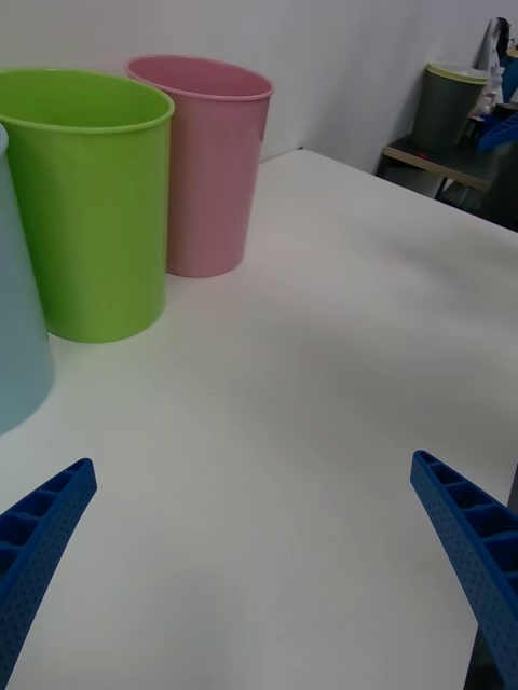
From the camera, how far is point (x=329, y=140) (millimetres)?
From the lens, point (x=329, y=140) is about 1093 mm away.
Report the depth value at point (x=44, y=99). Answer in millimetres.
Point (x=44, y=99) appears at a camera distance of 406 mm.
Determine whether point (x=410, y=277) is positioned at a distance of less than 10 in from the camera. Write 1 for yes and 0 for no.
0
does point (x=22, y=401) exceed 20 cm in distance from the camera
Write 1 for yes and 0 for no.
1
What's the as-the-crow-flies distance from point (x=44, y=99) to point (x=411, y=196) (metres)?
The actual distance between point (x=44, y=99) and point (x=411, y=196) is close to 0.70 m.
